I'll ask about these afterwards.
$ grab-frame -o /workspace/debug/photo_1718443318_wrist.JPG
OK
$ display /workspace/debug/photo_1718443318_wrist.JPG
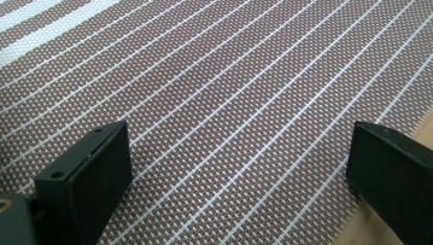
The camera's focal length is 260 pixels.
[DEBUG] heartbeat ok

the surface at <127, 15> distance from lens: 13.9 cm
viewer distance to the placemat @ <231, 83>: 11.8 cm
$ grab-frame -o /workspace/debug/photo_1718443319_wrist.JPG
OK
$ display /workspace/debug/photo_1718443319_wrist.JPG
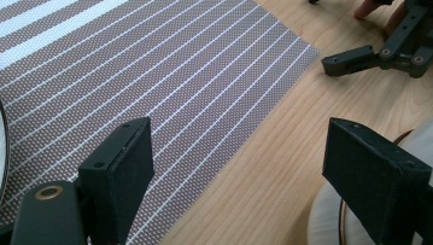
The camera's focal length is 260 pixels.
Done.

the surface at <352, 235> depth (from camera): 11.1 cm
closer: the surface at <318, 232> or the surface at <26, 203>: The surface at <26, 203>
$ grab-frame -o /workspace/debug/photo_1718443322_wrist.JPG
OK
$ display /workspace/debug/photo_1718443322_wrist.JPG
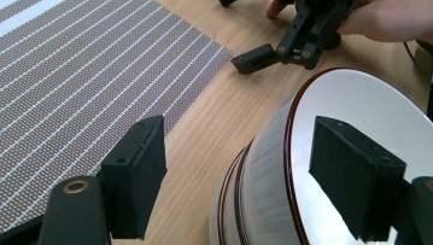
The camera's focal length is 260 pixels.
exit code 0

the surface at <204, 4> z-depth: 28.6 cm
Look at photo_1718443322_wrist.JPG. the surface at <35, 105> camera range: 18.8 cm
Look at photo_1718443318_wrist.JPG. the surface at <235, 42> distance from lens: 13.0 cm
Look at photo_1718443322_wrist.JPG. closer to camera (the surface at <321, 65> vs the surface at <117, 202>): The surface at <117, 202>
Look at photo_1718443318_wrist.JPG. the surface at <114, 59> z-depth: 12.5 cm
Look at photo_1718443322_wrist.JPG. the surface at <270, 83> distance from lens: 26.4 cm
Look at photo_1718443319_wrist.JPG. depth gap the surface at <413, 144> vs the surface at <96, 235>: 3.1 cm
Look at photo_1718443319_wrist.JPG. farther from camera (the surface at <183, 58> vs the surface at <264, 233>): The surface at <183, 58>
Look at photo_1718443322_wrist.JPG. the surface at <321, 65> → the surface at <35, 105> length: 28.1 cm
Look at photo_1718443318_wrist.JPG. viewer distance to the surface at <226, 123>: 10.9 cm
